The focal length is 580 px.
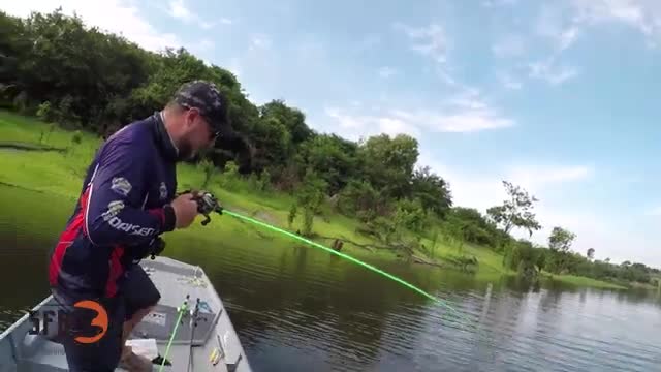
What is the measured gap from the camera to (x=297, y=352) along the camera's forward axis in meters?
14.8

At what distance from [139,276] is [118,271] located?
0.90 m

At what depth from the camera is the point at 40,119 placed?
186 feet

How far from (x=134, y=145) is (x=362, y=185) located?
72719 millimetres

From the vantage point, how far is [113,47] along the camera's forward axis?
68.6 m

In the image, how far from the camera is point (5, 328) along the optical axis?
10922 mm

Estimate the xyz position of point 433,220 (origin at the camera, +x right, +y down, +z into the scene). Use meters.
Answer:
(13.95, 4.70, 78.94)

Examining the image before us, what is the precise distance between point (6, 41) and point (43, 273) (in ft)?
182

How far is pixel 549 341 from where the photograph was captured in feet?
84.2

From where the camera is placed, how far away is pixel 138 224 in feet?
12.4

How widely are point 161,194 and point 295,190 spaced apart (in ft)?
204

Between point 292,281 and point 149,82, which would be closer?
point 292,281

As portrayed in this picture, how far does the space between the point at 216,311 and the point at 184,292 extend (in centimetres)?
153

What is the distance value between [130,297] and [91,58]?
66452 millimetres

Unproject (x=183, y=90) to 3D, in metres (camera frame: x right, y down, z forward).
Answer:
(-1.06, -0.69, 4.18)

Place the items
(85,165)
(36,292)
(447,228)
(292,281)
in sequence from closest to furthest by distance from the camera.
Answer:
(36,292)
(292,281)
(85,165)
(447,228)

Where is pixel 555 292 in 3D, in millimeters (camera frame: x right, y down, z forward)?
(22137, 10534, 57312)

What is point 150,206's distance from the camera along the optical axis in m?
4.14

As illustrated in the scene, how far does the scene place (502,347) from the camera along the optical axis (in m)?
22.4

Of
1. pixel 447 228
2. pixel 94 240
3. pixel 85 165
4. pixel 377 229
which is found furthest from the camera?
pixel 447 228

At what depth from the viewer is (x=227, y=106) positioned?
4.40 m

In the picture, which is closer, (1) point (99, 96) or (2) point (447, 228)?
(1) point (99, 96)

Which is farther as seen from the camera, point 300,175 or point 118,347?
point 300,175
